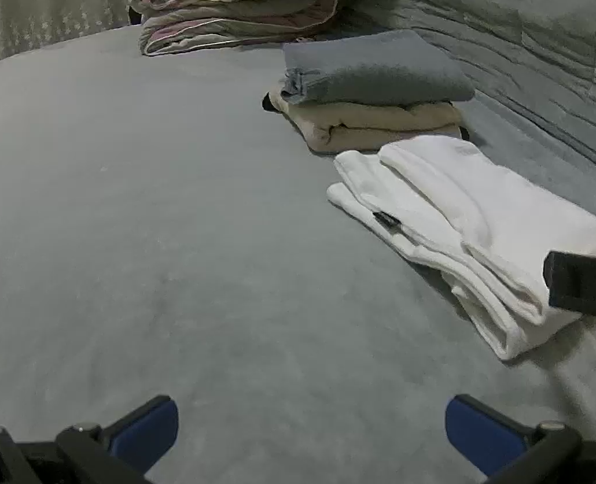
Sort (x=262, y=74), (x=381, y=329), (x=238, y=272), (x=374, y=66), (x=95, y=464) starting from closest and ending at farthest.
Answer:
(x=95, y=464)
(x=381, y=329)
(x=238, y=272)
(x=374, y=66)
(x=262, y=74)

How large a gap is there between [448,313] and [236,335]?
141mm

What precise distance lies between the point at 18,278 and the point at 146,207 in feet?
0.42

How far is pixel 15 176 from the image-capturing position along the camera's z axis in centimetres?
42.9

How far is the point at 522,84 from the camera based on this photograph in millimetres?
568

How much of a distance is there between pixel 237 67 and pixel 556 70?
1.763ft

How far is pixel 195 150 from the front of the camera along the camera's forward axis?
46.0cm

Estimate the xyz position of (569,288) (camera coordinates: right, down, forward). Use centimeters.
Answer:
(9.7, 1.4, 13.3)

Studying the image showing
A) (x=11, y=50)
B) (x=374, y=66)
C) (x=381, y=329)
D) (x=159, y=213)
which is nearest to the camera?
(x=381, y=329)

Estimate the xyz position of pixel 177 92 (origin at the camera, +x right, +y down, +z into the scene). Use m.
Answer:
(-0.188, -0.238, 0.630)

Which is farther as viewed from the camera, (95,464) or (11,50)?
(11,50)

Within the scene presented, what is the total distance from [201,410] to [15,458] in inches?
6.04

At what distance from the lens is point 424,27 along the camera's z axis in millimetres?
749

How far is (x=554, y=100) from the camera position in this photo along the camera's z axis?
0.52 metres

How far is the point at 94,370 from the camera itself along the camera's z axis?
22.5 centimetres

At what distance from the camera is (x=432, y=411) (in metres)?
0.22

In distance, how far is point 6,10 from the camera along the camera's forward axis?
166.4 cm

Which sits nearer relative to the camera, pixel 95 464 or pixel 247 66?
pixel 95 464

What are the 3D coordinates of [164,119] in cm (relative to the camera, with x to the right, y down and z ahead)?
(-17.5, -16.4, 53.5)

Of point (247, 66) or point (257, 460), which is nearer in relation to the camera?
point (257, 460)

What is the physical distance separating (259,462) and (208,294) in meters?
0.12

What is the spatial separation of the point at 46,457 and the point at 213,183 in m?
0.34

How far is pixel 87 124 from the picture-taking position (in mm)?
541
